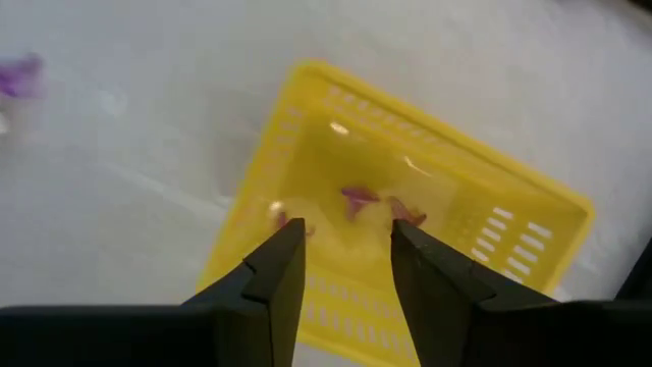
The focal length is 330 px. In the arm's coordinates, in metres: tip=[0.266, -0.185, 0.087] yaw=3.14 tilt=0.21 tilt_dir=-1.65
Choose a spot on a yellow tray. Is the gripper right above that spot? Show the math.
Yellow tray: pixel (306, 184)
Going straight down, the gripper lands at: (338, 191)
Error right in the image ≈ -0.020 m
Error up in the image ≈ 0.005 m
Image right, in the arm's axes = (cos(yaw), sin(yaw)) = (cos(3.14), sin(3.14)) = (-1.000, 0.002)
Image up, in the arm's axes = (-sin(yaw), cos(yaw)) = (-0.002, -1.000)
Move = error right × image right + error up × image up = -0.020 × (-1.000, 0.002) + 0.005 × (-0.002, -1.000) = (0.020, -0.005) m
Target = tip + move = (0.266, -0.185) + (0.020, -0.005) = (0.286, -0.190) m
Length of the move = √(0.020² + (-0.005)²) = 0.021 m
Lined up (within 0.02 m)? 0.021 ≥ 0.02, so no
